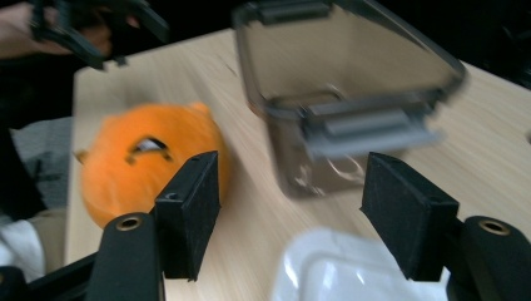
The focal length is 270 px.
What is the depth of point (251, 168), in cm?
31.8
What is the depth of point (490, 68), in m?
1.486
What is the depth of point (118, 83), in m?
0.488
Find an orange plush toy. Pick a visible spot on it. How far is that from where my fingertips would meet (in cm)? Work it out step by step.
Where the fingertips would meet: at (286, 171), depth ≈ 11.2 cm
Orange plush toy: at (149, 138), depth ≈ 21.4 cm
Forward = object depth − fingertip depth = 21.4 − 11.2 = 10.2 cm
Right of the fingertips ≈ -10.0 cm
Down from the fingertips ≈ -1.8 cm
Straight-line distance = √(forward² + right² + down²) = √(10.2² + (-10.0)² + (-1.8)²) = 14.4 cm
